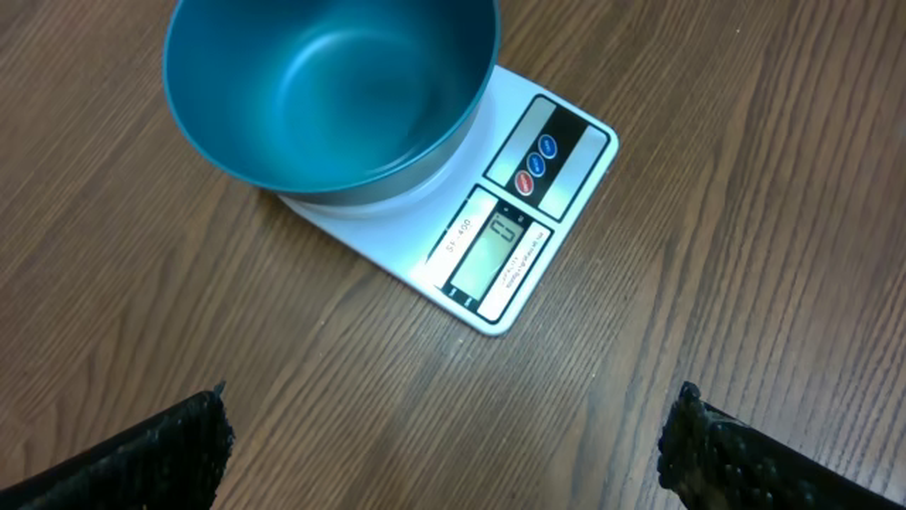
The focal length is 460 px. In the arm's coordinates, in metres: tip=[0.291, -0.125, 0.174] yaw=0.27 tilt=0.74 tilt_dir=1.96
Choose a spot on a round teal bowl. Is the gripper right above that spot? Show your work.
Round teal bowl: at (326, 89)
Going straight down, the gripper lands at: (484, 397)
Error right in the image: about -0.096 m
Error up in the image: about 0.185 m
Image right, in the arm's axes = (cos(yaw), sin(yaw)) = (cos(0.27), sin(0.27)) = (0.964, 0.267)
Image up, in the arm's axes = (-sin(yaw), cos(yaw)) = (-0.267, 0.964)
Move = error right * image right + error up * image up = -0.096 * (0.964, 0.267) + 0.185 * (-0.267, 0.964) = (-0.142, 0.153) m
New position = tip + move = (0.291, -0.125) + (-0.142, 0.153) = (0.149, 0.028) m
Distance to move = sqrt((-0.142)^2 + 0.153^2) = 0.209 m
Lined up (within 0.02 m)? 0.209 >= 0.02, so no
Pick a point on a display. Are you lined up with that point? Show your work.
Display: at (499, 238)
Going straight down, the gripper lands at: (484, 397)
Error right in the image: about 0.010 m
Error up in the image: about 0.092 m
Image right, in the arm's axes = (cos(yaw), sin(yaw)) = (cos(0.27), sin(0.27)) = (0.964, 0.267)
Image up, in the arm's axes = (-sin(yaw), cos(yaw)) = (-0.267, 0.964)
Move = error right * image right + error up * image up = 0.010 * (0.964, 0.267) + 0.092 * (-0.267, 0.964) = (-0.015, 0.091) m
New position = tip + move = (0.291, -0.125) + (-0.015, 0.091) = (0.276, -0.034) m
Distance to move = sqrt((-0.015)^2 + 0.091^2) = 0.092 m
Lined up (within 0.02 m)? 0.092 >= 0.02, so no
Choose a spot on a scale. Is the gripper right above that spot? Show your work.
Scale: at (463, 235)
Going straight down, the gripper lands at: (484, 397)
Error right in the image: about -0.011 m
Error up in the image: about 0.093 m
Image right, in the arm's axes = (cos(yaw), sin(yaw)) = (cos(0.27), sin(0.27)) = (0.964, 0.267)
Image up, in the arm's axes = (-sin(yaw), cos(yaw)) = (-0.267, 0.964)
Move = error right * image right + error up * image up = -0.011 * (0.964, 0.267) + 0.093 * (-0.267, 0.964) = (-0.035, 0.087) m
New position = tip + move = (0.291, -0.125) + (-0.035, 0.087) = (0.256, -0.038) m
Distance to move = sqrt((-0.035)^2 + 0.087^2) = 0.094 m
Lined up (within 0.02 m)? 0.094 >= 0.02, so no
